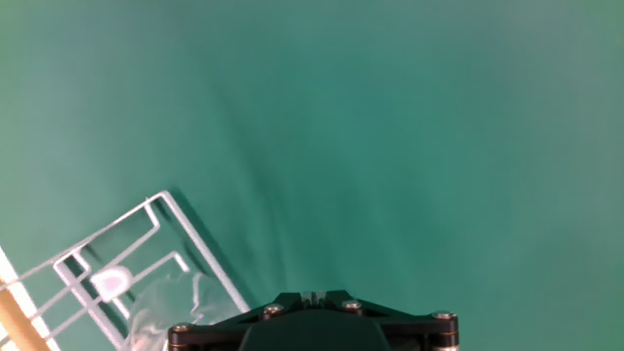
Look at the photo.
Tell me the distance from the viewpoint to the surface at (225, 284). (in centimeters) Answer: 47.1 centimeters.
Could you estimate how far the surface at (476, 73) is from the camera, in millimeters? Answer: 448 millimeters.
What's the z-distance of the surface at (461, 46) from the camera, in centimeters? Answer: 44.3 centimeters.
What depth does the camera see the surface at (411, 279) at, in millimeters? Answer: 478 millimeters.
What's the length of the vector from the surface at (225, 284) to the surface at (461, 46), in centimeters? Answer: 34.1 centimeters.
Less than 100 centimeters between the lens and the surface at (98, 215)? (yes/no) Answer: Yes.
